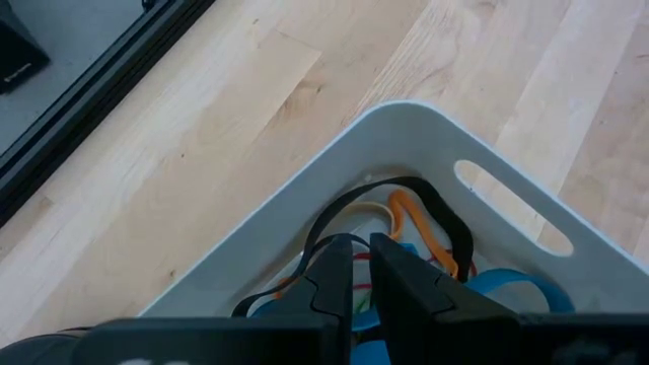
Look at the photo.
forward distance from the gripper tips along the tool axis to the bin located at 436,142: 5.0 centimeters
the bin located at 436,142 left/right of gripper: Right
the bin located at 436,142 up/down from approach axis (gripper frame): 2.3 centimeters up
